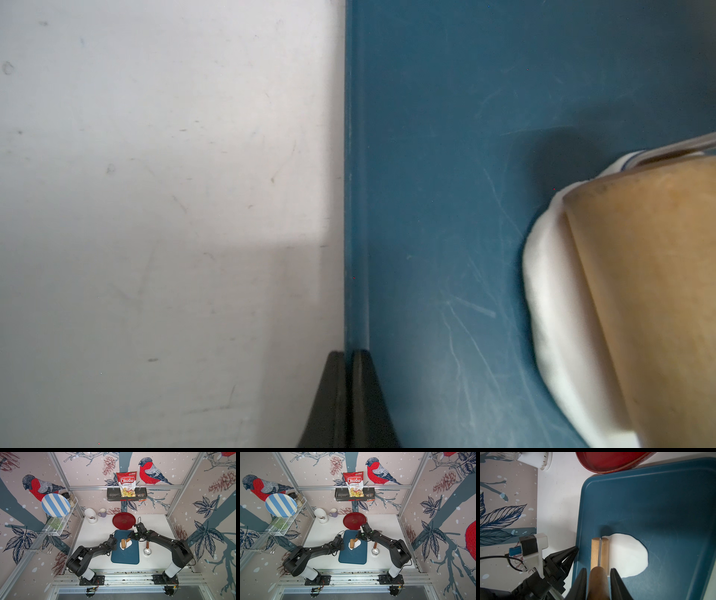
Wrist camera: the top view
The straight-line distance between the gripper tips and the dough at (x=550, y=309) is 7.6 centimeters.
The straight-line distance between the gripper tips and the roller at (x=651, y=291) is 9.5 centimeters.
